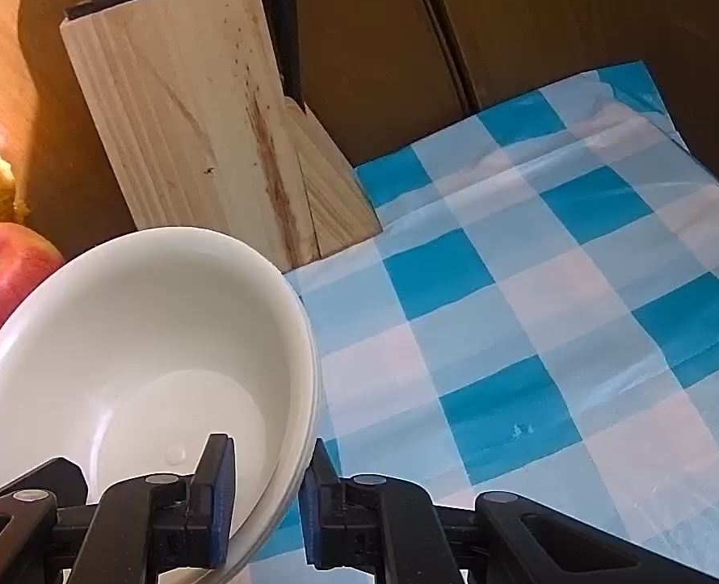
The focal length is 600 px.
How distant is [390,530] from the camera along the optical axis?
0.08 m

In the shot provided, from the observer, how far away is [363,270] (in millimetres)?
380

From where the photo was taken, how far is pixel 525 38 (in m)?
0.41

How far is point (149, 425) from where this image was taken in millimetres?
164

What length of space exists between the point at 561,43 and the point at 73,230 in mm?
405

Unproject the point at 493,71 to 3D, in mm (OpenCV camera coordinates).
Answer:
(103, -163, 423)

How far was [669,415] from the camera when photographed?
24.6 cm

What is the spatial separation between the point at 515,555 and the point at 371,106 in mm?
393

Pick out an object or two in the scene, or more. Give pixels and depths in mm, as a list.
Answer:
- bowl (140, 350): 169 mm

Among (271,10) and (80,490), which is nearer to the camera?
(80,490)

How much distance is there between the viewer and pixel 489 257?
0.35 metres

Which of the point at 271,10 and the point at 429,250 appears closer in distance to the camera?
the point at 271,10

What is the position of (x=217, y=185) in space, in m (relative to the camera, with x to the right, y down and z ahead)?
(-0.084, -0.065, 0.353)

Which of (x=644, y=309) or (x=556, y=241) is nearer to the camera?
(x=644, y=309)

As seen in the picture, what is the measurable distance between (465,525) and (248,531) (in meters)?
0.04

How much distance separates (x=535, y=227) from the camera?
0.35 metres

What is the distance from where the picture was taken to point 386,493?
0.09m

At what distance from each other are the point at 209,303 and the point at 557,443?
17.5 cm
